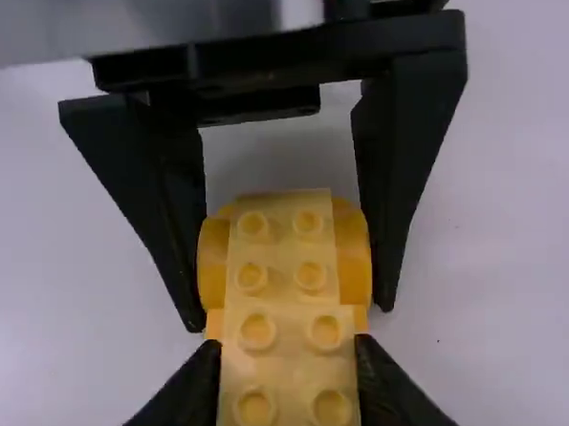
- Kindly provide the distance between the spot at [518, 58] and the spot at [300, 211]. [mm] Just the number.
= 178
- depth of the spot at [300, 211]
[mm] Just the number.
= 106
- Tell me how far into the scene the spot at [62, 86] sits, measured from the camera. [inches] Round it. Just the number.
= 9
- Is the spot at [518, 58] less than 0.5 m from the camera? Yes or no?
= Yes
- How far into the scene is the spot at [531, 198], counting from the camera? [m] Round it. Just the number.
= 0.16
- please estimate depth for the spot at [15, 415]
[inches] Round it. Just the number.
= 5
